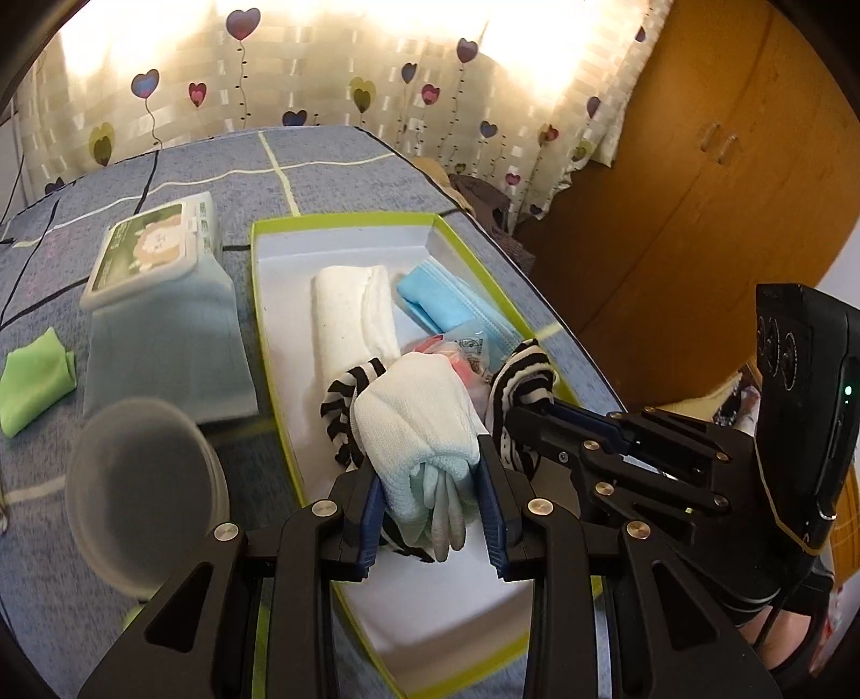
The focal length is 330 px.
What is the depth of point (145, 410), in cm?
8.3
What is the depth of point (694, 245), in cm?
57.8
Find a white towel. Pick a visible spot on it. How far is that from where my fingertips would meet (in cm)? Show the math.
Where the fingertips would meet: pixel (427, 447), depth ≈ 13.1 cm
White towel: pixel (353, 316), depth ≈ 18.0 cm
Ahead = object depth − fingertip depth = 18.0 − 13.1 = 4.9 cm
Right of the fingertips ≈ -4.1 cm
Down from the fingertips ≈ -5.9 cm
Distance = √(ahead² + right² + down²) = √(4.9² + (-4.1)² + (-5.9)²) = 8.7 cm
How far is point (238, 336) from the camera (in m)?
0.124
